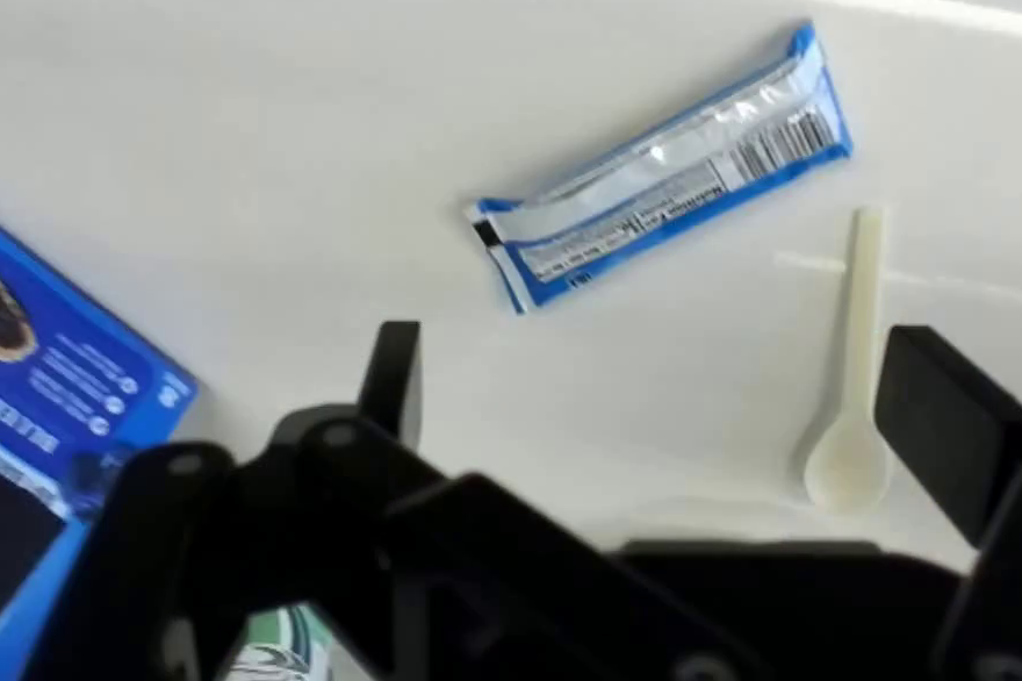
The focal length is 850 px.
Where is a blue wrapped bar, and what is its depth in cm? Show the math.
Position in the image: (668, 174)
Opposite edges: (493, 264), (833, 84)
Apparent span = √((833 - 493)² + (264 - 84)²) = 385 px
True span ≈ 13.4 cm
Depth = focal length · true span / apparent span = 850 · 13.4 / 385 = 29.6 cm
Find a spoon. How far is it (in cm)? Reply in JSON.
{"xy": [849, 467], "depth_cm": 37.4}
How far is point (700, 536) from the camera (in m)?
0.404
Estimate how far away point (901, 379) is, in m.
0.152
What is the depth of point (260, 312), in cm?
35.2
